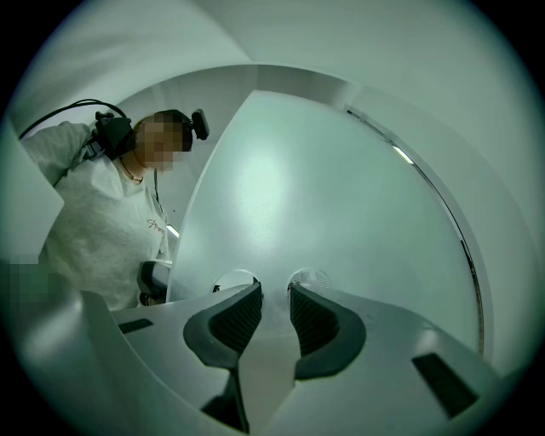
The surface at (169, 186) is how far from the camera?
263.5cm, roughly.
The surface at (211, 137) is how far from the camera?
202.7cm, roughly.
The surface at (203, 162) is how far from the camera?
239.4cm, roughly.
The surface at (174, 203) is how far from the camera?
309.6cm, roughly.
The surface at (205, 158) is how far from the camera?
234.8cm, roughly.
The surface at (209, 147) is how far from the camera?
217.7cm, roughly.
